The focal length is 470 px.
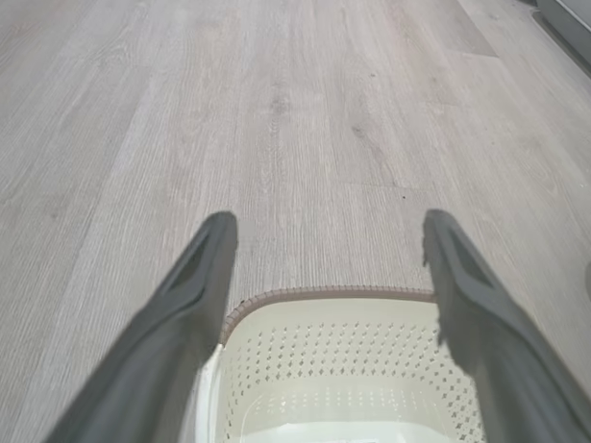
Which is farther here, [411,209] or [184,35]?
[184,35]

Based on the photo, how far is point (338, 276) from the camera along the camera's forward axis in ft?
2.253

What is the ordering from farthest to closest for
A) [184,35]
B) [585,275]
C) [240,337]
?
[184,35]
[585,275]
[240,337]

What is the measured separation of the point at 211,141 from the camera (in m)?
0.854

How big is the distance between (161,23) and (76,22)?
0.187 m

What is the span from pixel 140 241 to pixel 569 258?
0.689 meters

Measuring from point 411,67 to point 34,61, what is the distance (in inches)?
33.92

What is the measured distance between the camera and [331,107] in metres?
0.989

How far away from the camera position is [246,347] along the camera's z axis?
0.472 metres

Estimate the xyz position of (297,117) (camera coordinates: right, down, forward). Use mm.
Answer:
(2, -212, 941)

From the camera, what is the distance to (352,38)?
1.239 metres

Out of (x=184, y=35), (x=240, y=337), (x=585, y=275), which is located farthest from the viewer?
(x=184, y=35)

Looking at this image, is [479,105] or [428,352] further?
[479,105]

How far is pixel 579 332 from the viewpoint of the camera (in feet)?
2.187

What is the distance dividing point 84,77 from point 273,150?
41.3cm

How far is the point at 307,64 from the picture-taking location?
1099 mm

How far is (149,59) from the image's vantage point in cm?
101.5

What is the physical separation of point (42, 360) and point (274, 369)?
262 millimetres

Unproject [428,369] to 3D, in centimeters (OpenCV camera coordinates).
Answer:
(15.3, 17.0, 54.9)

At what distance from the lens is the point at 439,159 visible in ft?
3.002

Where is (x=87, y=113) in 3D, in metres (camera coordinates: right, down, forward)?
(-0.373, -0.195, 0.860)

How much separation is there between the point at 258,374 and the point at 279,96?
0.636 metres

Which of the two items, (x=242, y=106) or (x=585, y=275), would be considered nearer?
(x=585, y=275)
